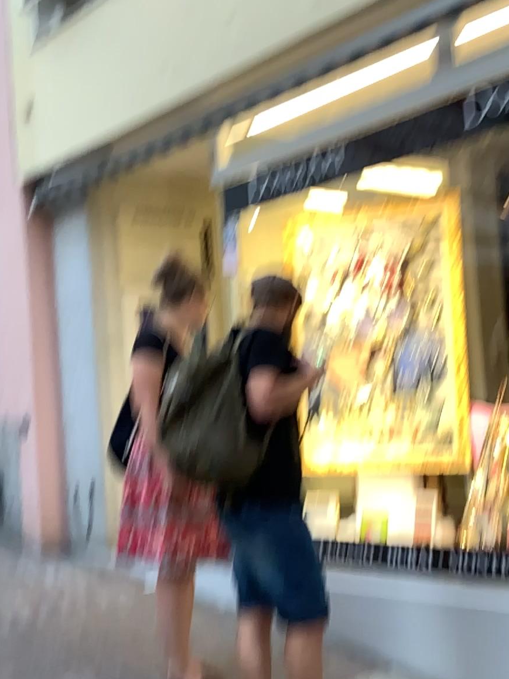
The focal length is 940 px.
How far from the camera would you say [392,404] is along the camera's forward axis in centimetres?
481

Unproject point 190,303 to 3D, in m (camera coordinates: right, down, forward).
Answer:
(-0.26, -0.15, 3.85)

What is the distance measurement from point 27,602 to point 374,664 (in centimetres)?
162

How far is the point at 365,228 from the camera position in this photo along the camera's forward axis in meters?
4.88

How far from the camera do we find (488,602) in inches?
141

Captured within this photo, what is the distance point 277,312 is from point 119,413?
931 millimetres

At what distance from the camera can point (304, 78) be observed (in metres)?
4.09

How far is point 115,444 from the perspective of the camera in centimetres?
373

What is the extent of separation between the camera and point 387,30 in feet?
12.3

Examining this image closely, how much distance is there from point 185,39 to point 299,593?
9.44ft

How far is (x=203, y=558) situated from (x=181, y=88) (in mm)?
2352

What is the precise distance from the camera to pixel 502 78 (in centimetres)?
380

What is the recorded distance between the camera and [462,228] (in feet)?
15.2

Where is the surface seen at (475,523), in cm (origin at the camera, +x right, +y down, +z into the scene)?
(105, 87, 445)

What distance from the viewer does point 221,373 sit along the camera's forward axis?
10.1ft

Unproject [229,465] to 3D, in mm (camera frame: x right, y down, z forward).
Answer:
(-81, 414, 3058)
